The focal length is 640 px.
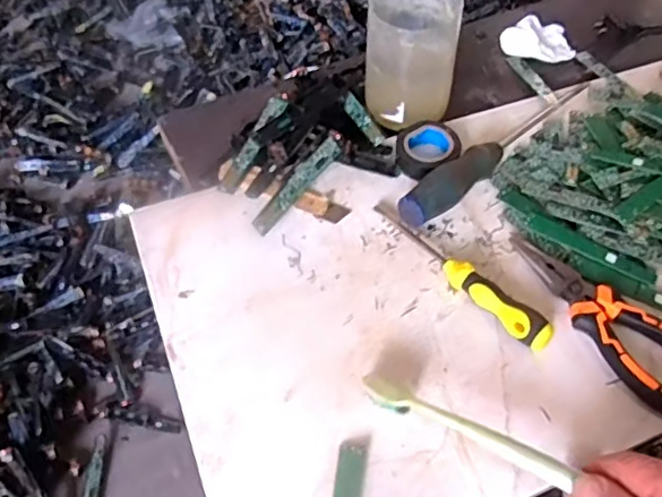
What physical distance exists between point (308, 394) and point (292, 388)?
0.011 metres

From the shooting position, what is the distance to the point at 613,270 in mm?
445

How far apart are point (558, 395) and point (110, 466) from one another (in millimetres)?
599

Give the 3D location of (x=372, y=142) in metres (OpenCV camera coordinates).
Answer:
(0.034, -0.085, 0.511)

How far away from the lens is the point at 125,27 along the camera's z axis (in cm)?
126.9

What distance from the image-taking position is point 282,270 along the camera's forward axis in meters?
0.449

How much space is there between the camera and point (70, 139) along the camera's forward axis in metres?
1.092

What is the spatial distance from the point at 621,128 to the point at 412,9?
197 mm

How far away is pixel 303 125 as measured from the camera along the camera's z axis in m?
0.509

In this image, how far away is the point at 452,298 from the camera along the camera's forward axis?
437 mm

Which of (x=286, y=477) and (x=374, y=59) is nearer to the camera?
(x=286, y=477)

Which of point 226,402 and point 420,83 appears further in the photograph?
point 420,83

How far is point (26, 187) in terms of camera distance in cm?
104.9

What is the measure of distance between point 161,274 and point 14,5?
1.118 meters

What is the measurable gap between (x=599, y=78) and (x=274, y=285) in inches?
14.24

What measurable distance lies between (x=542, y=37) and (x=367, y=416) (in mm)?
421

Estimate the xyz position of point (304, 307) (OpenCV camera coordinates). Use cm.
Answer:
(-1.7, 3.9, 43.3)

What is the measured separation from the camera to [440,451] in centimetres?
37.4

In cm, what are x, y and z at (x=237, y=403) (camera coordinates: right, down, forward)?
(-5.5, 9.3, 39.1)

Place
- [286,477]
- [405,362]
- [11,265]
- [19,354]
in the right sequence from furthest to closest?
[11,265]
[19,354]
[405,362]
[286,477]

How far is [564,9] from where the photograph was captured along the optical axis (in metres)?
0.691

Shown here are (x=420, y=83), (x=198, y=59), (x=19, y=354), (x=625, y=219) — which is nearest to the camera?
(x=625, y=219)

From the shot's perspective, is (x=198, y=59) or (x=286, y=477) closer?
(x=286, y=477)
